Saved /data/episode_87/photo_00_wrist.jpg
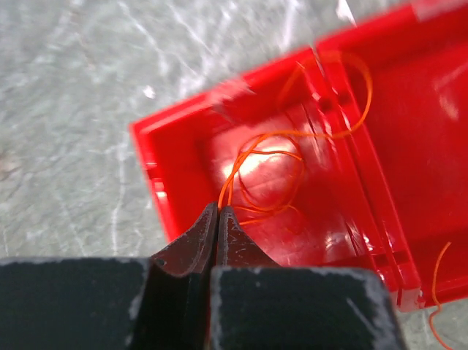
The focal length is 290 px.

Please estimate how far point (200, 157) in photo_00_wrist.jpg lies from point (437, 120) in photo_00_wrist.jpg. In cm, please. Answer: 18.3
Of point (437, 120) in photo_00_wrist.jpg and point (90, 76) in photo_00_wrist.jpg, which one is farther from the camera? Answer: point (90, 76) in photo_00_wrist.jpg
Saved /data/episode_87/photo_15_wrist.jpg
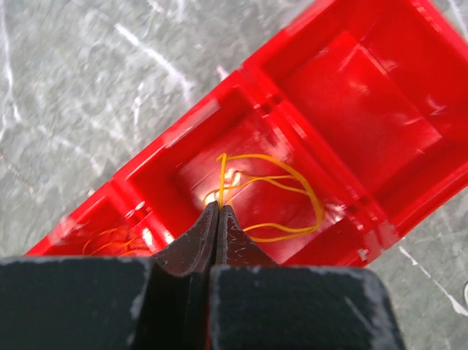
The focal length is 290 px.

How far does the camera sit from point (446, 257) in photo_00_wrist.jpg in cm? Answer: 19.5
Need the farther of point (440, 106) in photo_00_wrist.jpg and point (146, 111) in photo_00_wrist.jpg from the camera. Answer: point (146, 111) in photo_00_wrist.jpg
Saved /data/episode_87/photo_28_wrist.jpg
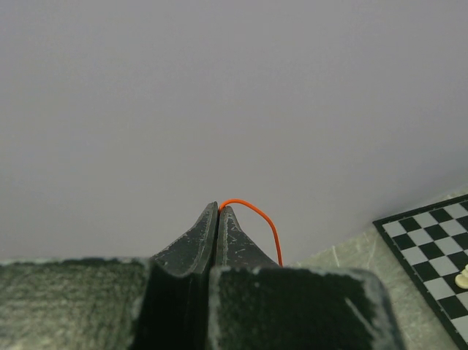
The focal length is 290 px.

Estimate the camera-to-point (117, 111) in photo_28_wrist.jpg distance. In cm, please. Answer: 35.5
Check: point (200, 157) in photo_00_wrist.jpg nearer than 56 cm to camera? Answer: Yes.
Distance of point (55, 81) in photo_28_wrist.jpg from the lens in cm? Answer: 31.6
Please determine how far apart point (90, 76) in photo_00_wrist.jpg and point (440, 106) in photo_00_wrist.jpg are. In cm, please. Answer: 30.3
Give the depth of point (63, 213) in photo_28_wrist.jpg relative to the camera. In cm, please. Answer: 42.0
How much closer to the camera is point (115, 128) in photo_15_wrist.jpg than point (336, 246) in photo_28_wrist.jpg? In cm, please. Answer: 37.7
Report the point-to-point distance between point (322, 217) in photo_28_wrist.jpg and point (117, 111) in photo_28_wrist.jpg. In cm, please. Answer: 44.7
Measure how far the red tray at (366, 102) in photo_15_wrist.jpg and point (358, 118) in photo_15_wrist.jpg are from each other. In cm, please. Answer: 1.6
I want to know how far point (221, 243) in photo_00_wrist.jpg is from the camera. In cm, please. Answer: 9.2
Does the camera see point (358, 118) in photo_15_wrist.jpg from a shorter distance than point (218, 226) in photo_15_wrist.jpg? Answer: No.
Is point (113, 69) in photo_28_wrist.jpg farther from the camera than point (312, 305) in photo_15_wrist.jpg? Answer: Yes.
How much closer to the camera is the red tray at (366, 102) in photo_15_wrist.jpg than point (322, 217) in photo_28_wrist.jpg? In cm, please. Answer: 34.3
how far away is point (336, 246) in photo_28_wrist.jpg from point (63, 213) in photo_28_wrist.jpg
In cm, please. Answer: 55.8
